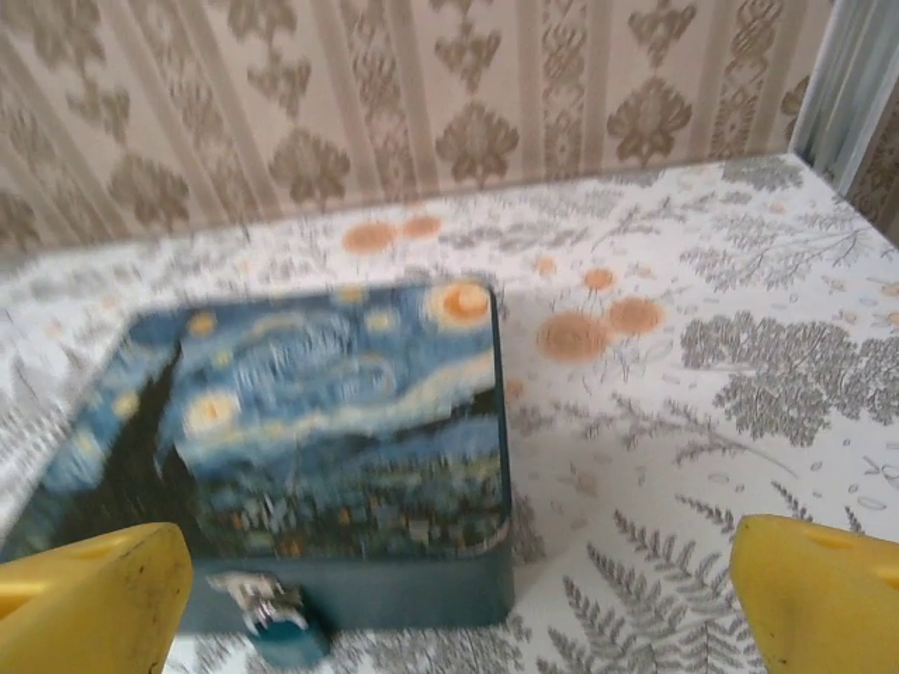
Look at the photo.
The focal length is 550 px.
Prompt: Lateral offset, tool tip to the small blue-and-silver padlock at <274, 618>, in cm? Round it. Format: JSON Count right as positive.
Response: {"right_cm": -6}

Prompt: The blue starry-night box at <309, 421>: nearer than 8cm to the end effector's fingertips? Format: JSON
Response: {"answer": false}

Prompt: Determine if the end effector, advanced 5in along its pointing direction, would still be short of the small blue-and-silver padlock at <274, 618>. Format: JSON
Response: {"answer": false}

